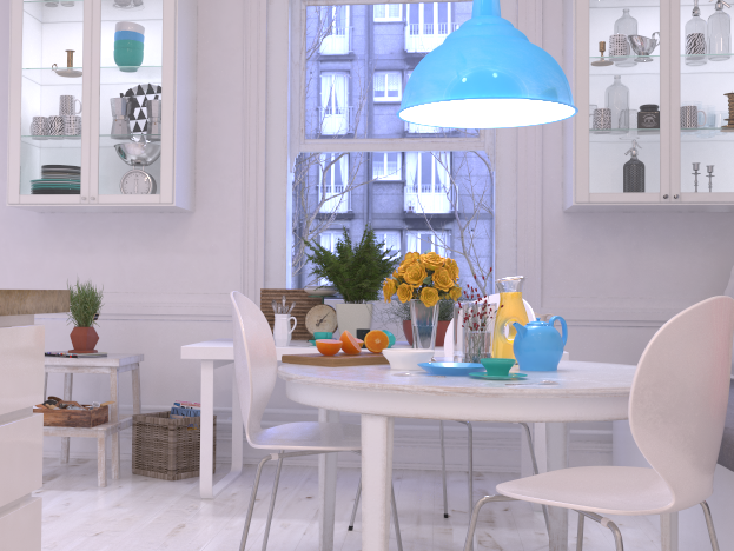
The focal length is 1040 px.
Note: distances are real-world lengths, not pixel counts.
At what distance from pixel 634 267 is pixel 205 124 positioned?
2.19 metres

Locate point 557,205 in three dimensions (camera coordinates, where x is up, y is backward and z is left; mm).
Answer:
(335, -5056, -907)

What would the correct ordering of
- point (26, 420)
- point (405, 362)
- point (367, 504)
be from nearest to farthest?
point (26, 420) < point (367, 504) < point (405, 362)

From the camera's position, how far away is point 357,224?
27.8 ft

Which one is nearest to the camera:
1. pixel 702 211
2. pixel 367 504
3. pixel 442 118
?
pixel 367 504

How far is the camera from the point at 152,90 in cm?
480

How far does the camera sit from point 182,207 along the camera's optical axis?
16.2 feet

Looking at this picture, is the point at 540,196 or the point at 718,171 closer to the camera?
the point at 718,171

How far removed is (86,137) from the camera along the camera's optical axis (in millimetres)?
4821

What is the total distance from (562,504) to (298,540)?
1.72 meters

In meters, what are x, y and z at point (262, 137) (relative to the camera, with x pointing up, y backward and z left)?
(0.69, -5.16, 0.52)

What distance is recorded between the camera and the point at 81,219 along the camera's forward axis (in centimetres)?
522

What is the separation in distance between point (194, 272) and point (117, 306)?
1.41 ft

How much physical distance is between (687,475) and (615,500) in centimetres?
18

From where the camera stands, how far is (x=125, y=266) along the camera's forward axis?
520 cm

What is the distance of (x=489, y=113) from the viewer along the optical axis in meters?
3.61

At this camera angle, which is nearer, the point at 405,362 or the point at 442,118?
the point at 405,362

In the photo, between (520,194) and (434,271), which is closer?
(434,271)

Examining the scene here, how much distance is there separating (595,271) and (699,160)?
0.72 m

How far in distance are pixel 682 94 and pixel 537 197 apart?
2.65 ft

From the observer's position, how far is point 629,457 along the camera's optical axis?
4395 mm

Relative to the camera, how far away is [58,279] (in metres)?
5.22

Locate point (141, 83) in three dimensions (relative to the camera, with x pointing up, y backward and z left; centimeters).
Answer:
(90, -481, 105)
